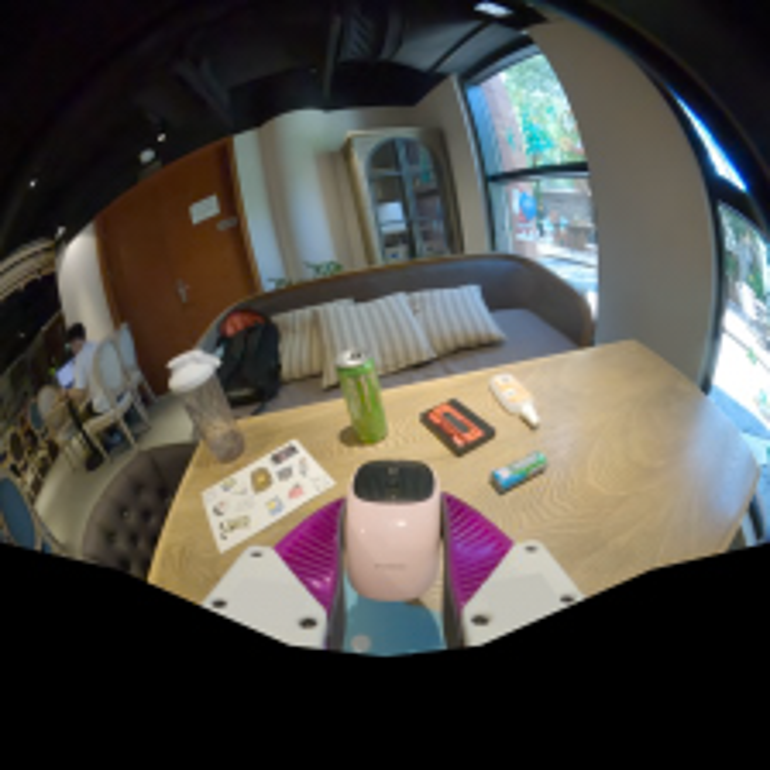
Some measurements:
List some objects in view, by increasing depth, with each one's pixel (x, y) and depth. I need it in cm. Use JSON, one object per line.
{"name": "teal battery", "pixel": [517, 472], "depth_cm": 36.6}
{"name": "clear plastic bottle", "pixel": [194, 376], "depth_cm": 42.3}
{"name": "green soda can", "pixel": [355, 372], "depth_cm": 43.2}
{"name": "white sticker sheet", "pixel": [290, 476], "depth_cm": 46.2}
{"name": "black orange cassette tape", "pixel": [455, 424], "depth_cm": 48.2}
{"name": "white glue bottle", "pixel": [510, 393], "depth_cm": 51.6}
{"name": "black backpack", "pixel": [249, 372], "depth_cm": 118.9}
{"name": "striped pillow", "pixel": [455, 317], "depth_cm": 124.5}
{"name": "striped pillow", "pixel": [386, 328], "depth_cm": 126.0}
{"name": "gray sofa", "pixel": [541, 314], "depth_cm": 129.6}
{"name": "striped pillow", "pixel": [300, 348], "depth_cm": 131.4}
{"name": "glass door cabinet", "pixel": [400, 180], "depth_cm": 213.4}

